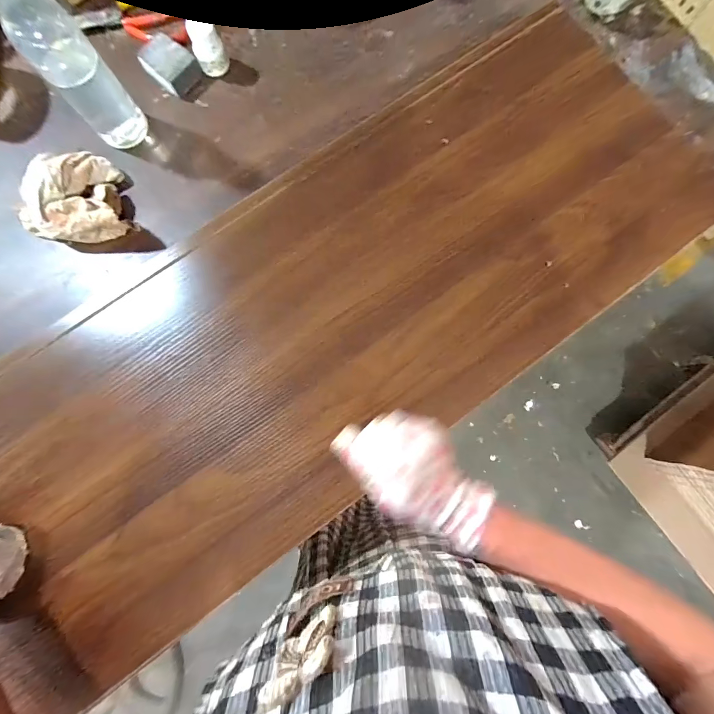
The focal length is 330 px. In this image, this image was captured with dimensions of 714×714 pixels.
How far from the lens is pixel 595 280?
0.373m

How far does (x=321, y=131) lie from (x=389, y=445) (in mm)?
439

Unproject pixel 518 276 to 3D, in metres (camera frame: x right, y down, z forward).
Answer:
(0.185, -0.093, 0.378)

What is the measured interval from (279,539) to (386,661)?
206 mm

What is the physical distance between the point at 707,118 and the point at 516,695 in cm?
73.8

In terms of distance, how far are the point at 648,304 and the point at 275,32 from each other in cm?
144.5

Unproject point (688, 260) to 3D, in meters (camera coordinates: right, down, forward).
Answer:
(1.187, -0.346, 1.182)

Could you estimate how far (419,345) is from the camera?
36.8 centimetres

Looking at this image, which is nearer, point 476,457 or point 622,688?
point 622,688

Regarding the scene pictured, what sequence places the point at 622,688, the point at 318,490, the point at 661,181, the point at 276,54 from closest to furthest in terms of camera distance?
1. the point at 622,688
2. the point at 318,490
3. the point at 661,181
4. the point at 276,54

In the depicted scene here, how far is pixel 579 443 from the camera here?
1177mm

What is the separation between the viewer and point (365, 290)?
374mm

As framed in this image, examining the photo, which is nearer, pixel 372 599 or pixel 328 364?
pixel 372 599

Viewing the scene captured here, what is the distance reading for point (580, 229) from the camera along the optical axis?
38.7 cm

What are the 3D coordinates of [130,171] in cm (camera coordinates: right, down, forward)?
(-30.7, -25.2, 44.8)

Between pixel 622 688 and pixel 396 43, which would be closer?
pixel 622 688

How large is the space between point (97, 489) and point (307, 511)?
22.2 centimetres

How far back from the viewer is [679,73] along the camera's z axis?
476 millimetres

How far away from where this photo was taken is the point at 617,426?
3.795 feet

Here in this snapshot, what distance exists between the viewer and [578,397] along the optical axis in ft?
3.957

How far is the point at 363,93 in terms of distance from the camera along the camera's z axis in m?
0.470

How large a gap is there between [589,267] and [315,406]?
13.72 inches

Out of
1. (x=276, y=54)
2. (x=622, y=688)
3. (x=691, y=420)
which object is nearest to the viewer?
(x=622, y=688)
